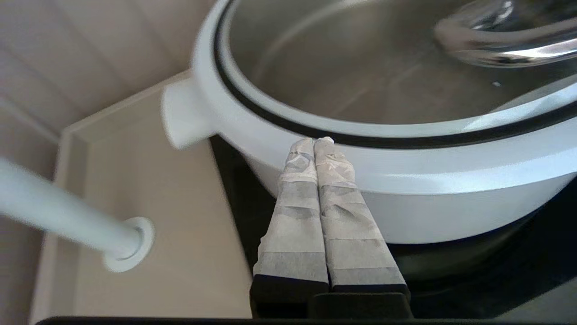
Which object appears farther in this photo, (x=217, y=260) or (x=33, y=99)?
(x=33, y=99)

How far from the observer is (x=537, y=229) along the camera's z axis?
0.220 m

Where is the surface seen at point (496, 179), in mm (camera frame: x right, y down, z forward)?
(90, 6, 126)

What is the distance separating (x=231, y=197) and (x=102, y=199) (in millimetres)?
169

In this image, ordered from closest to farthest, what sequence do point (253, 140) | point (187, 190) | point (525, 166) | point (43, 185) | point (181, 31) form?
point (525, 166) → point (253, 140) → point (43, 185) → point (187, 190) → point (181, 31)

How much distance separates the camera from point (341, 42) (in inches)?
13.54

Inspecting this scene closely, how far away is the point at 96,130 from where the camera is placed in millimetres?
400

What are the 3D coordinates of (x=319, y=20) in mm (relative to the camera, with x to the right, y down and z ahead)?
(37, -173, 347)

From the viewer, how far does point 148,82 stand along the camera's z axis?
1.343 feet

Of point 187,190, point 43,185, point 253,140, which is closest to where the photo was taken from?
point 253,140

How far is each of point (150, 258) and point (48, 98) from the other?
0.268m

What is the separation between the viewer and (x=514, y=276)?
0.209 m

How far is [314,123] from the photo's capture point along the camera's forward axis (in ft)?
0.531

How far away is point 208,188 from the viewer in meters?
0.314

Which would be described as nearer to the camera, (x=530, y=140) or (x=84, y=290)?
(x=530, y=140)

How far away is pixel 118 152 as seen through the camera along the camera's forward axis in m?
0.380

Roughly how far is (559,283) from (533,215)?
48mm

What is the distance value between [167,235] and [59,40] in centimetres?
26.1

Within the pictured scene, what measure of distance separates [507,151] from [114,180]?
384 mm

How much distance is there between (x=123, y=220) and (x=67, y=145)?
153 millimetres

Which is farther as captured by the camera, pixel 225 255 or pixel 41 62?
pixel 41 62

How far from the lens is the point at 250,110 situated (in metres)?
0.184

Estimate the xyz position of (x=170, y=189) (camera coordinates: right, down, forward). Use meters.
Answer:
(-0.132, 0.026, 0.325)
